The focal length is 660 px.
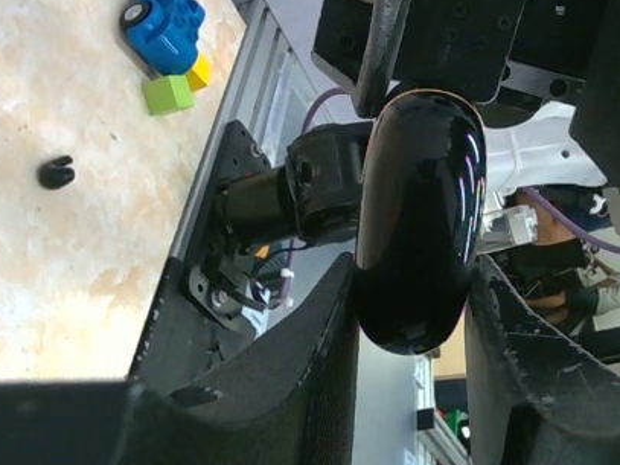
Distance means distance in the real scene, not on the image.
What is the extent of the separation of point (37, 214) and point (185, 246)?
13.8 cm

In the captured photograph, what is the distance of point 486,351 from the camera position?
9.5 centimetres

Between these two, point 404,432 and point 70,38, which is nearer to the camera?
point 70,38

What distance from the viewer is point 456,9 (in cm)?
19.6

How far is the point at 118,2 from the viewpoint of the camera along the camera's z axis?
0.524 metres

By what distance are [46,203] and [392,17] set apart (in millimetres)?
322

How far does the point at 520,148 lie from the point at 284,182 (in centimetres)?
19.2

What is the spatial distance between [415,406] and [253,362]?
2.850 feet

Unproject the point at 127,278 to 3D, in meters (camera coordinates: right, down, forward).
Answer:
(-0.119, 0.029, 0.466)

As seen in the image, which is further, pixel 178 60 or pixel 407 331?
pixel 178 60

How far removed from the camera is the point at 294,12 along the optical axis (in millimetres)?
780

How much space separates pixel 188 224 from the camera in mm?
541

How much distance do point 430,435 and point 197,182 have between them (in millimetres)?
528

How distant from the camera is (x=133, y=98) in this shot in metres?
0.513

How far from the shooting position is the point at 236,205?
1.828 feet

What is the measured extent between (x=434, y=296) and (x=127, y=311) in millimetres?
369

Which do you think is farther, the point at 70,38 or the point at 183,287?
the point at 183,287

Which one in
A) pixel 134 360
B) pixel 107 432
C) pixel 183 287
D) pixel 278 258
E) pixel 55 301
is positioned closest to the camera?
pixel 107 432

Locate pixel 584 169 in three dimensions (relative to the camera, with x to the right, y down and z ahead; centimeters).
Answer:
(21.8, -4.9, 49.8)

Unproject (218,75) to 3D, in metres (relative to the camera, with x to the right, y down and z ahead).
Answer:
(-0.085, -0.151, 0.643)

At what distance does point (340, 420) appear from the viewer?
0.096 meters

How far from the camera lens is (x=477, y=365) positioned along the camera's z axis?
0.356ft

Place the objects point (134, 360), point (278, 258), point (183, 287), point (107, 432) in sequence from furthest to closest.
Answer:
point (278, 258), point (183, 287), point (134, 360), point (107, 432)
